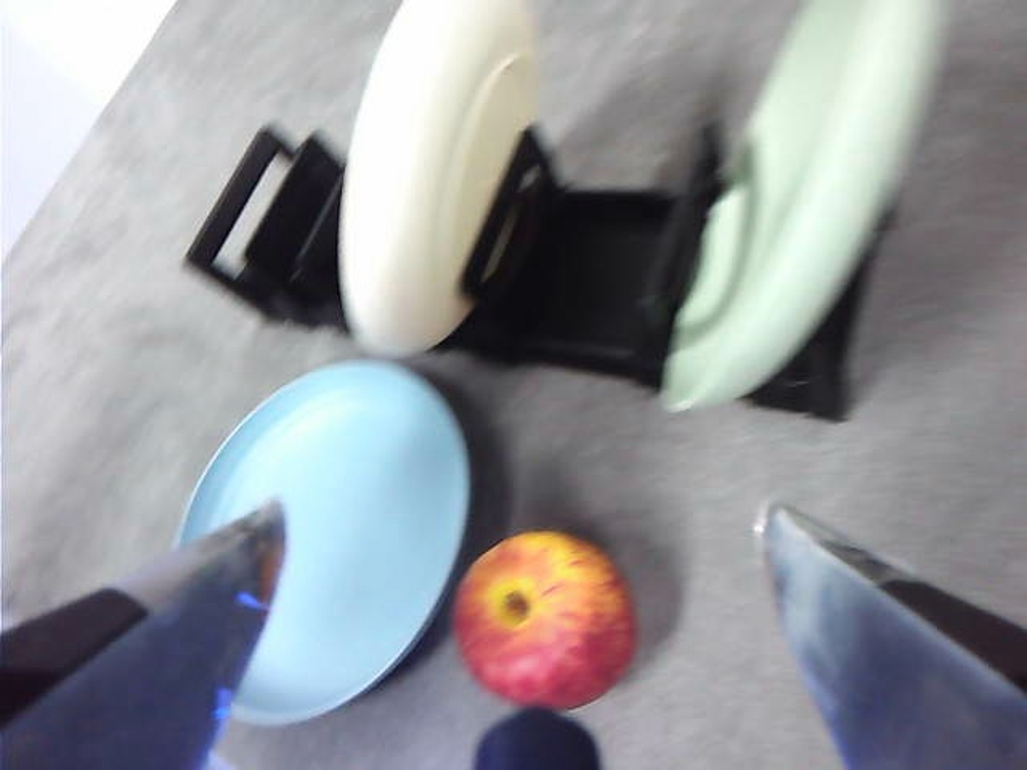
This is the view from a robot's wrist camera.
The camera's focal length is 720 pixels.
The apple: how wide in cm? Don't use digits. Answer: seven centimetres
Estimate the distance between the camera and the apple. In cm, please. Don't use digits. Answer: twenty-eight centimetres
